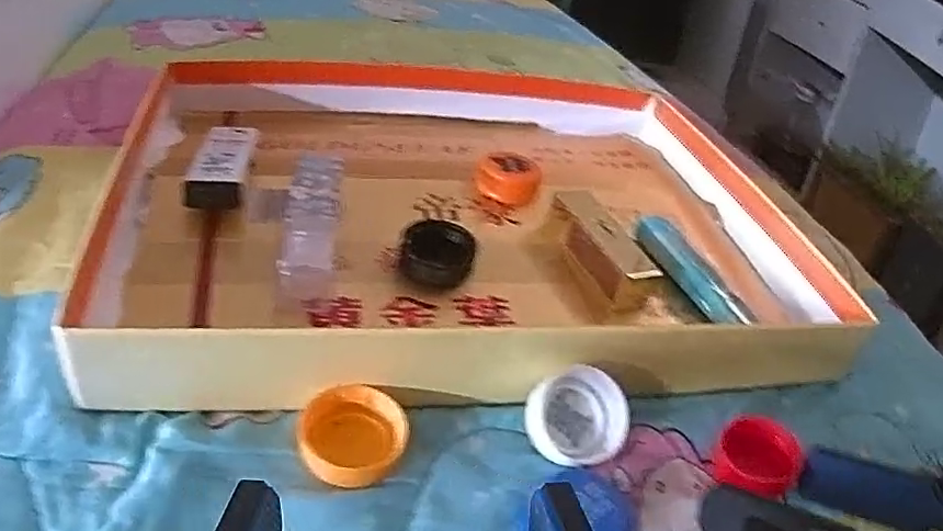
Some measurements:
From the camera's view, which way should the white cap @ column 577, row 416 not be slid if it is meant to get closer to the orange cap @ column 354, row 432 sideways: right or left? right
If a plate must go to the left of both the orange cap @ column 354, row 432 and the white cap @ column 577, row 416 in the image, which one must it go beside, the white cap @ column 577, row 416 or the orange cap @ column 354, row 432? the orange cap
